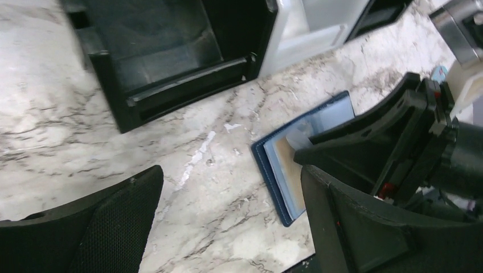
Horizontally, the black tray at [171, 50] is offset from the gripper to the left.
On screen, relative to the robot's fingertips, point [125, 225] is lower.
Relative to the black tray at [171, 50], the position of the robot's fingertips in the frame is lower.
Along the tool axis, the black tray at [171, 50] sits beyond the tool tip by 10.7 centimetres.
